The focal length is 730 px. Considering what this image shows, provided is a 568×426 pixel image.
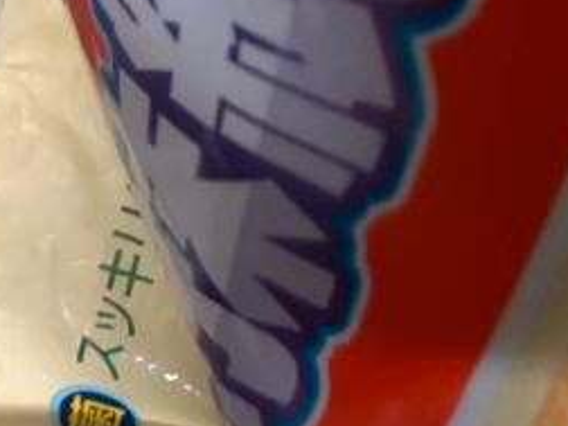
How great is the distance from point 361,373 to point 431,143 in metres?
0.021

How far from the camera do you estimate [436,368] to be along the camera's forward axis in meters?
0.063

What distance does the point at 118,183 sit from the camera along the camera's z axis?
4.59 inches

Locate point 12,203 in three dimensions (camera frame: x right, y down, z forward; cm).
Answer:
(-4.4, -0.2, 12.2)

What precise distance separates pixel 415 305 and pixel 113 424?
0.079m

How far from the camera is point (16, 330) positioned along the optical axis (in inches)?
4.97

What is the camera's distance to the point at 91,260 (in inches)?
4.75

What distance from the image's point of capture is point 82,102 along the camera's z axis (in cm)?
11.7

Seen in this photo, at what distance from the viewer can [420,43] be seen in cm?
5.6

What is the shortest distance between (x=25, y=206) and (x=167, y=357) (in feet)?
0.110

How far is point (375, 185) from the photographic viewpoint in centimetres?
6.0

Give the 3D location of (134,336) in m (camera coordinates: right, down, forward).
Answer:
(-0.024, 0.020, 0.122)

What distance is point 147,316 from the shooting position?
120mm

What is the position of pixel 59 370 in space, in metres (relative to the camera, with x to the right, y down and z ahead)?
(-0.037, 0.026, 0.125)

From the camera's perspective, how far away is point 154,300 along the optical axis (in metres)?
0.119
